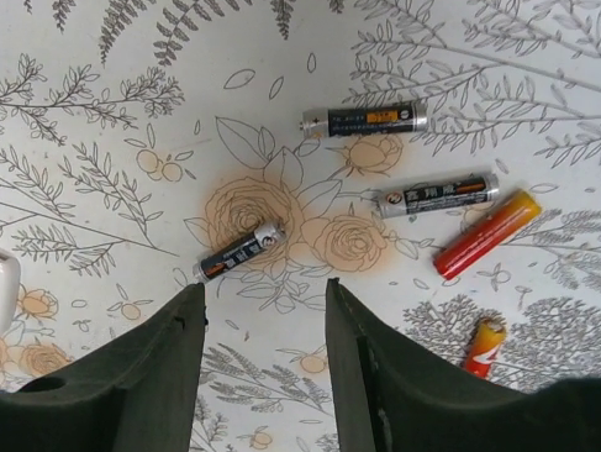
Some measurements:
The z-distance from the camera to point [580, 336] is 8.3 inches.
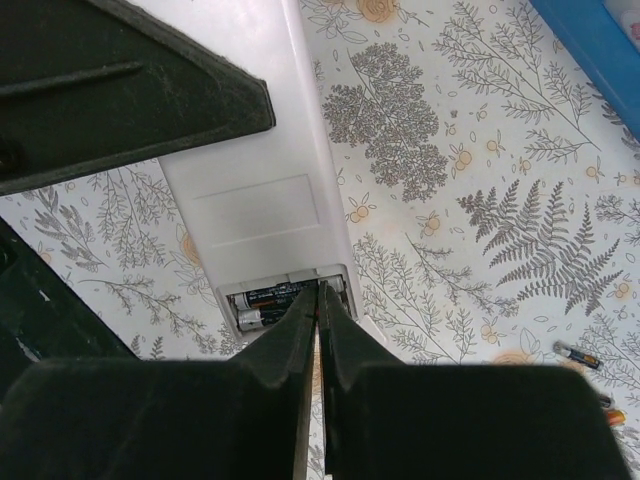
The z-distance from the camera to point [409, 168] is 12.8 inches.
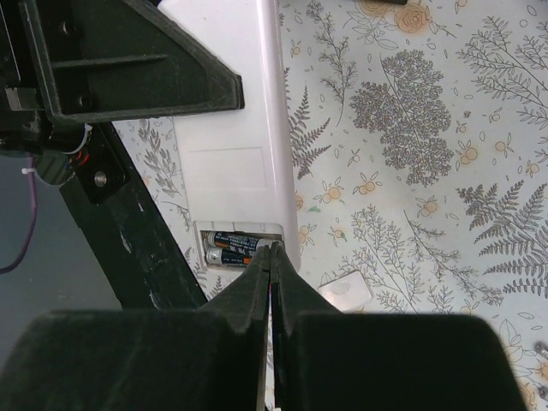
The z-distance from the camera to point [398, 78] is 12.8 inches.
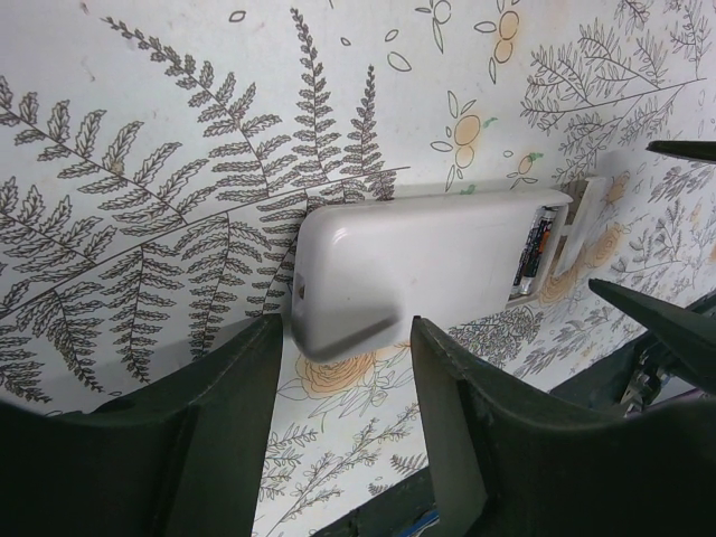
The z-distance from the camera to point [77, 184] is 4.0 inches.
